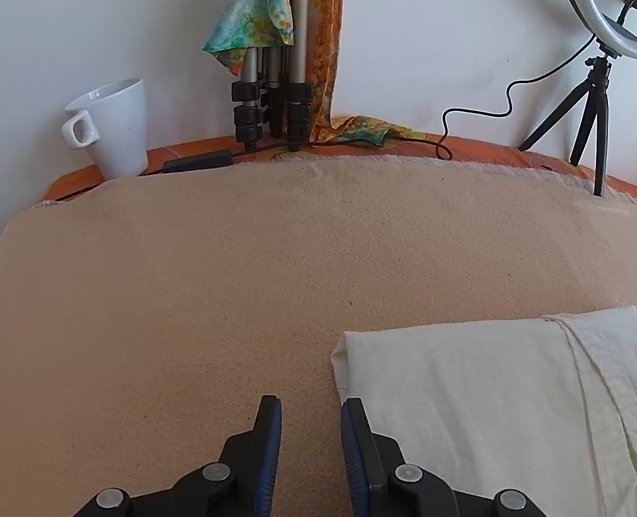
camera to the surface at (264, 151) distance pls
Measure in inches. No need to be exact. 14 inches.
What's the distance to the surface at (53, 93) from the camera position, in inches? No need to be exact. 12 inches.
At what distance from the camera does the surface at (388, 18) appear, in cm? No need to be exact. 32 centimetres.
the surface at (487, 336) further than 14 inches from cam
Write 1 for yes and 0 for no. 0
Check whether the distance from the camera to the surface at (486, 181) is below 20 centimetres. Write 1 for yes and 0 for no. 0
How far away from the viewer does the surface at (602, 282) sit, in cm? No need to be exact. 23 centimetres.
